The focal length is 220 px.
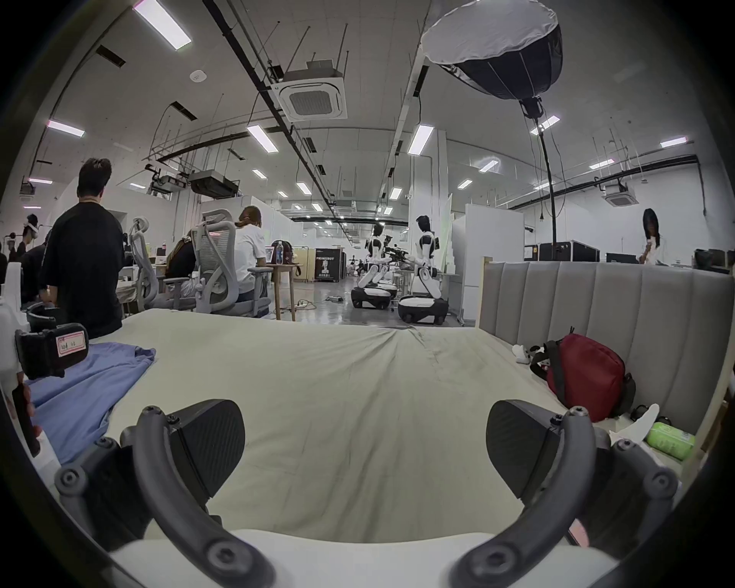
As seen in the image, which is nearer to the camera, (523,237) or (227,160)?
(523,237)

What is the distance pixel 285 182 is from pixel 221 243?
7297mm

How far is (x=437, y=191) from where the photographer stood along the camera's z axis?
5499 millimetres

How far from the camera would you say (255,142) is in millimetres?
5085

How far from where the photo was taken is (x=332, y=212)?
7.43 metres

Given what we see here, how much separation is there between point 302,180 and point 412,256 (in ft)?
19.98

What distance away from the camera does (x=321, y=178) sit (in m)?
7.24

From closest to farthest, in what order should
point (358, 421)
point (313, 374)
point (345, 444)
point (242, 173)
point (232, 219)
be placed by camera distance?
point (345, 444) < point (358, 421) < point (313, 374) < point (232, 219) < point (242, 173)

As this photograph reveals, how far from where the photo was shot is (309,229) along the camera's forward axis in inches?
295.30

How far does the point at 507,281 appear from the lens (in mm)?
819

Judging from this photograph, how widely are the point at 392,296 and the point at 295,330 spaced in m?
3.29

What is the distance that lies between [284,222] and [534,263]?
784.3 cm

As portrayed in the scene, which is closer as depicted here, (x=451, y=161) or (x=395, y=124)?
(x=395, y=124)

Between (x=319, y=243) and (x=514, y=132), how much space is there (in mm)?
7281

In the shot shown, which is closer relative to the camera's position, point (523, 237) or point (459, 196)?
point (523, 237)

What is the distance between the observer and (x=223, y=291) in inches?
47.19

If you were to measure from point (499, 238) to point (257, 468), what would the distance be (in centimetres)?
344.0

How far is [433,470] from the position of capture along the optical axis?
244mm

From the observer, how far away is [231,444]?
0.07 meters

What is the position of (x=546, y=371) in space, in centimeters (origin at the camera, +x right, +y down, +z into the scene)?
(52.9, 22.7, 47.4)

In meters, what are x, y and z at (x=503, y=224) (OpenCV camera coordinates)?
(1.996, -1.030, 2.698)

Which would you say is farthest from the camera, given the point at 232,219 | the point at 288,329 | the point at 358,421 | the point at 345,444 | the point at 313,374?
the point at 232,219

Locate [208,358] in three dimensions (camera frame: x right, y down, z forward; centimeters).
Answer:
(-47.1, 19.0, 51.7)
